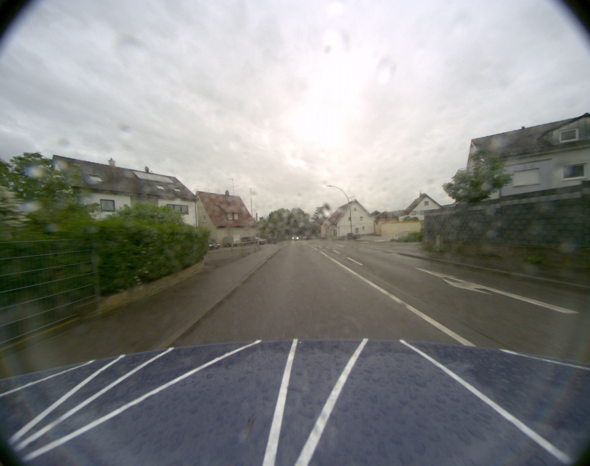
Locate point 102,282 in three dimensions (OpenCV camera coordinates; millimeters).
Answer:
(-3522, 859, 3759)

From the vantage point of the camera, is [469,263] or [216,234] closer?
[469,263]

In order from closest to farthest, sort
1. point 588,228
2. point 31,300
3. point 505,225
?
point 31,300
point 588,228
point 505,225

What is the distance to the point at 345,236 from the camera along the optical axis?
49.7m

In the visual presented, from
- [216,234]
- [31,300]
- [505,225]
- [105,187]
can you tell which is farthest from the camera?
[216,234]

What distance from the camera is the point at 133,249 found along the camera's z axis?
4.38 metres

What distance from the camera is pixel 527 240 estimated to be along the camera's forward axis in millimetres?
7929

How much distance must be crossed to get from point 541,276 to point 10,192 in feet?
70.8

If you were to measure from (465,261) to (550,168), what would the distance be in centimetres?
1408

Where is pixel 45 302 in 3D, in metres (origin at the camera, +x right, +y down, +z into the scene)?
(-4.29, 1.15, 3.54)

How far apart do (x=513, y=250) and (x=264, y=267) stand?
10.6 metres

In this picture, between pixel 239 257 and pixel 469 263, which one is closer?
pixel 469 263

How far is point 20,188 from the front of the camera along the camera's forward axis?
31.7 ft

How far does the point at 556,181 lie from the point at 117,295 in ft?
88.7

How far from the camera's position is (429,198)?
5535 centimetres

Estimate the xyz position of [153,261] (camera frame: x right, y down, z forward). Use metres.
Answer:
(-3.65, 0.66, 5.32)

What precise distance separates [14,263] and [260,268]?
23.4ft

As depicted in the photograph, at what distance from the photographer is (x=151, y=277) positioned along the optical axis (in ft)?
16.1

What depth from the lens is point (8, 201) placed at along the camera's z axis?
3782mm

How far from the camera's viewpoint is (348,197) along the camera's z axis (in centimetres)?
3516

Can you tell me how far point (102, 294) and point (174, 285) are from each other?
7.70 ft

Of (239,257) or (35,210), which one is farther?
(239,257)

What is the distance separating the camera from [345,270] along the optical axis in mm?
9067
